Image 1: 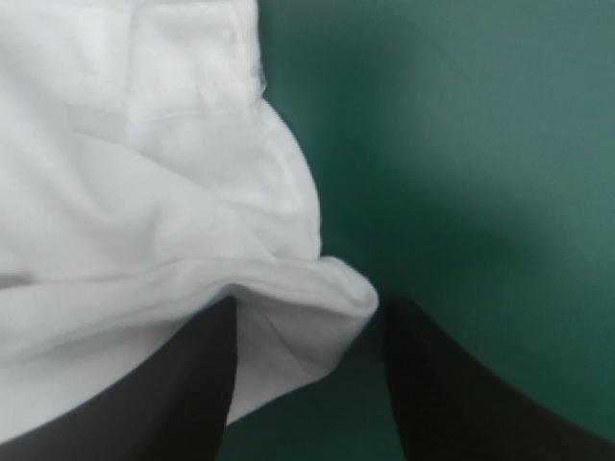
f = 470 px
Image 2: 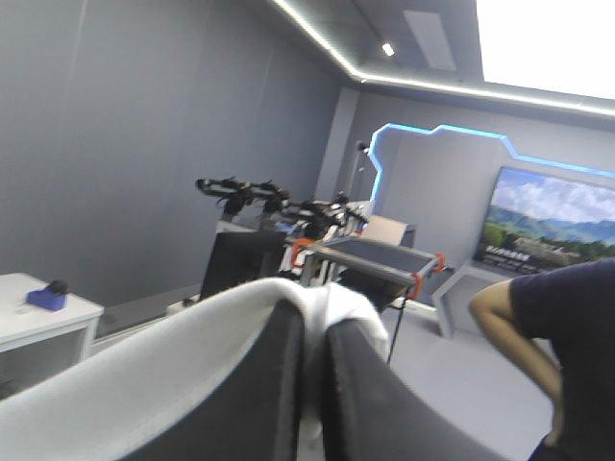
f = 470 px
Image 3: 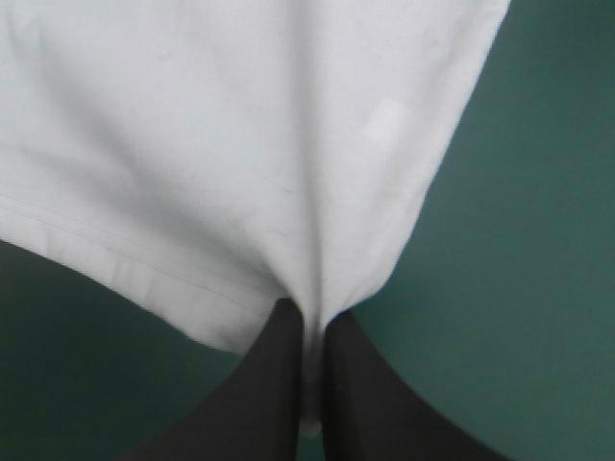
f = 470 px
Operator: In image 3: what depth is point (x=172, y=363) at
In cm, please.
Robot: 24.2
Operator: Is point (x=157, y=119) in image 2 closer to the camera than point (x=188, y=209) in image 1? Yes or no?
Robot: No
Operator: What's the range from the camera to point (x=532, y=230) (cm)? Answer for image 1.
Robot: 11.8
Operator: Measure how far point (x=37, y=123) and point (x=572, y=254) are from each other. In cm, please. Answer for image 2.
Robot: 501.3
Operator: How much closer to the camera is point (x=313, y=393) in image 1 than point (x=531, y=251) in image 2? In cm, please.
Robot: 514.5
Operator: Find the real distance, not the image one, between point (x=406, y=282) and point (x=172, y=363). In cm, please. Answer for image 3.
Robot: 12.6
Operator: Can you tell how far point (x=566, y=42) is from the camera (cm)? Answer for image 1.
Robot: 10.6
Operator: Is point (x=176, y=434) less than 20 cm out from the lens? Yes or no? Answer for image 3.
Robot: Yes
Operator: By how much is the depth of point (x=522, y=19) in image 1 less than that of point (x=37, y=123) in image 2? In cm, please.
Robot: 226.5
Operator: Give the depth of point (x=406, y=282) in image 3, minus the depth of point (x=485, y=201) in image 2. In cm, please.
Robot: -527.5
